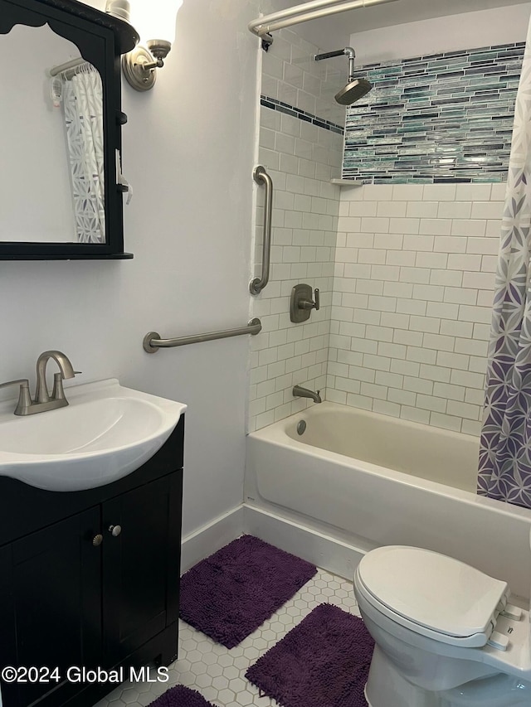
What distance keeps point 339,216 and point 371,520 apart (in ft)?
5.29

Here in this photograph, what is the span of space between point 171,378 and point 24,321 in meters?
0.66

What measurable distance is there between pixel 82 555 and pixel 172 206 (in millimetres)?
1212

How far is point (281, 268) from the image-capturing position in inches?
101

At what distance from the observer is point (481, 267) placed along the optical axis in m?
2.56

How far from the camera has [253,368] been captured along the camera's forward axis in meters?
2.52

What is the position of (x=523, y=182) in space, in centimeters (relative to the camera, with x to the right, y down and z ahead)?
(88, -58, 184)

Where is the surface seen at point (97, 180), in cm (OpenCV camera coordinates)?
(-50, -52, 162)

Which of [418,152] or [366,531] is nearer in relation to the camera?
[366,531]

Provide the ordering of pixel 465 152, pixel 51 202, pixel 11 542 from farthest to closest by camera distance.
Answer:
pixel 465 152 > pixel 51 202 > pixel 11 542

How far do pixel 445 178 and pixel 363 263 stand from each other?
1.92 feet

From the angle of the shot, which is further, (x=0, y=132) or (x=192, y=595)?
(x=192, y=595)

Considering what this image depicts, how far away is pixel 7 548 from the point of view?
1.24 m

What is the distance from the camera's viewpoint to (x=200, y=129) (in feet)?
6.66

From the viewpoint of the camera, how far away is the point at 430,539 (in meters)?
2.09

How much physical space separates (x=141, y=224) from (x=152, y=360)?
49cm

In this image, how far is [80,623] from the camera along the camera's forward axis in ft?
4.75

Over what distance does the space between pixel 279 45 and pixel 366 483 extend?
6.24 feet

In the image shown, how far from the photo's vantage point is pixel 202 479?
2.35m

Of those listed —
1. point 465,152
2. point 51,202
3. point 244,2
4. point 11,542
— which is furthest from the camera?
point 465,152

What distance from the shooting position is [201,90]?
6.57 ft

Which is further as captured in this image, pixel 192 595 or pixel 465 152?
pixel 465 152

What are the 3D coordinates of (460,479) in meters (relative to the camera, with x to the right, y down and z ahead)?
(0.96, 0.62, 2.67)
